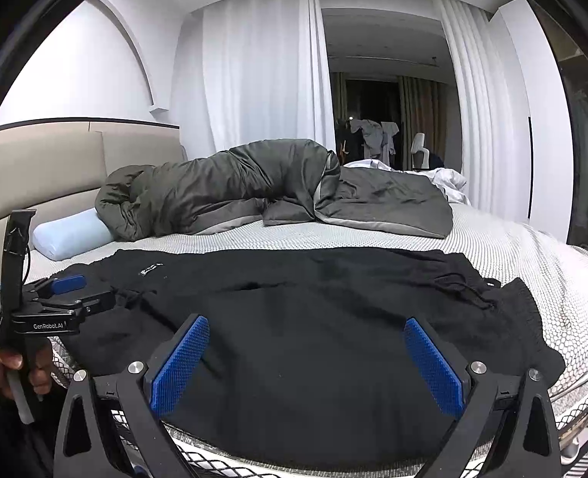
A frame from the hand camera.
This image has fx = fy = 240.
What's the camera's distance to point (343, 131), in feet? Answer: It's roughly 9.7ft from the lens.
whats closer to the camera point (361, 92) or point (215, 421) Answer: Pretty sure it's point (215, 421).
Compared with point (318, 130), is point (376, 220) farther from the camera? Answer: Nope
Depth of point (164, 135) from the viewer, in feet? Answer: 5.1ft from the camera.
